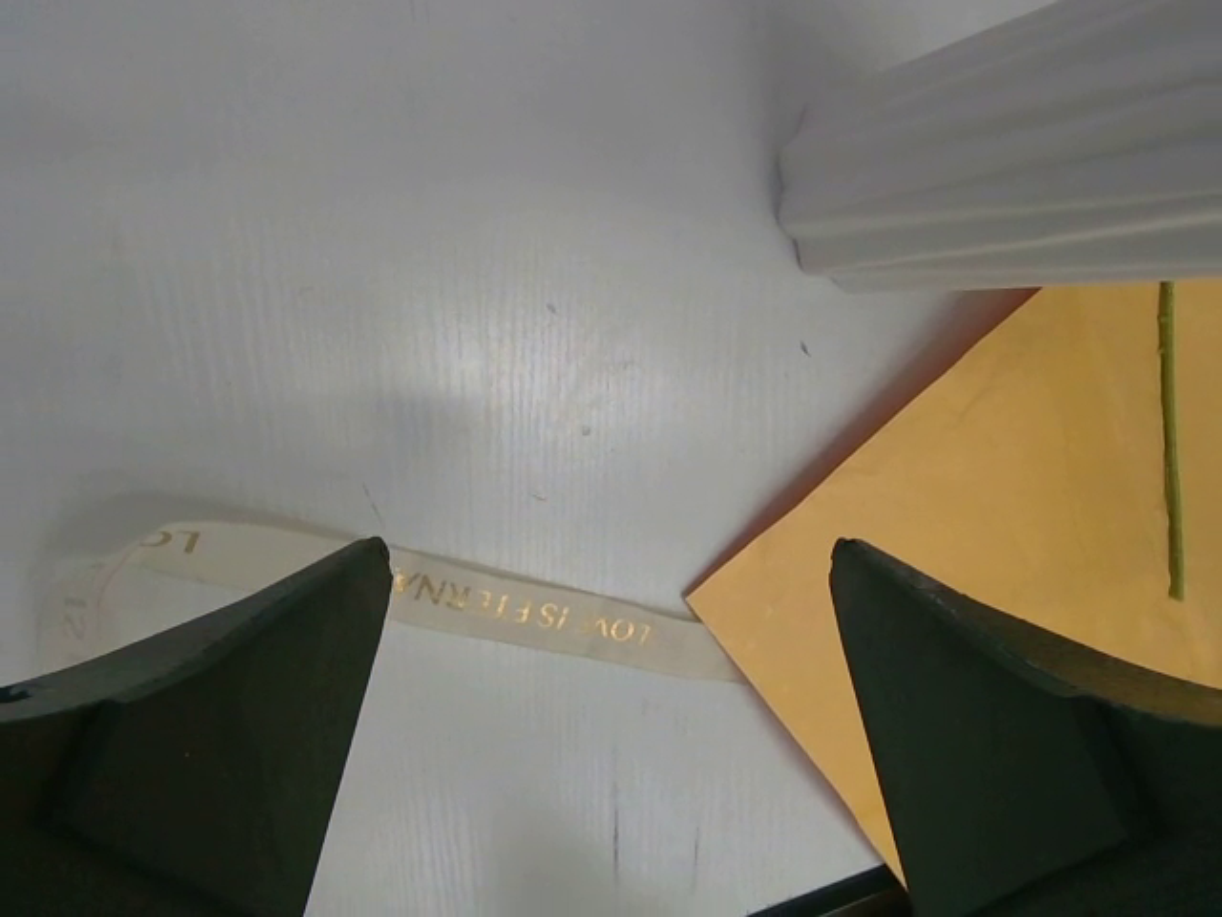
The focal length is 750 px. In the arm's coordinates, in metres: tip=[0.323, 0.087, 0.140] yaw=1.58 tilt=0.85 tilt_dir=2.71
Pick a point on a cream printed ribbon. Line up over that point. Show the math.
Cream printed ribbon: at (193, 568)
Where the gripper would land: (456, 475)
Gap right in the image: about -0.081 m
Gap up in the image: about -0.023 m
Image right, in the arm's axes = (cos(yaw), sin(yaw)) = (cos(1.58), sin(1.58)) = (-0.009, 1.000)
Image up, in the arm's axes = (-sin(yaw), cos(yaw)) = (-1.000, -0.009)
Move = gap right * image right + gap up * image up = -0.081 * (-0.009, 1.000) + (-0.023) * (-1.000, -0.009) = (0.024, -0.081) m
New position = tip + move = (0.323, 0.087) + (0.024, -0.081) = (0.347, 0.006) m
Distance to move = sqrt(0.024^2 + (-0.081)^2) = 0.084 m
Lined up before moving (within 0.02 m)? 0.084 >= 0.02, so no
